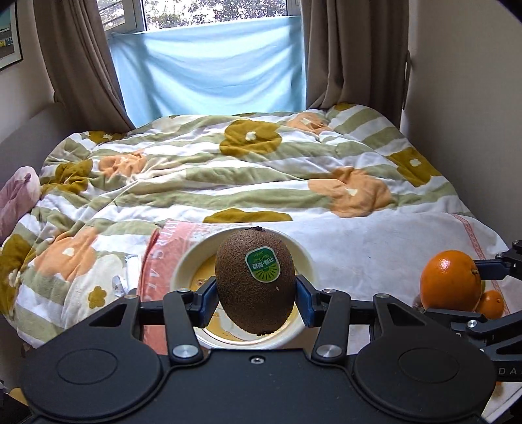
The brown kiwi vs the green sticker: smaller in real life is the green sticker.
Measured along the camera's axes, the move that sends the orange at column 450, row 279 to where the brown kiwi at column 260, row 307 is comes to 14 cm to the left, 1 cm down and 1 cm back.
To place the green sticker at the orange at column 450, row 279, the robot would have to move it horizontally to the right in the image.
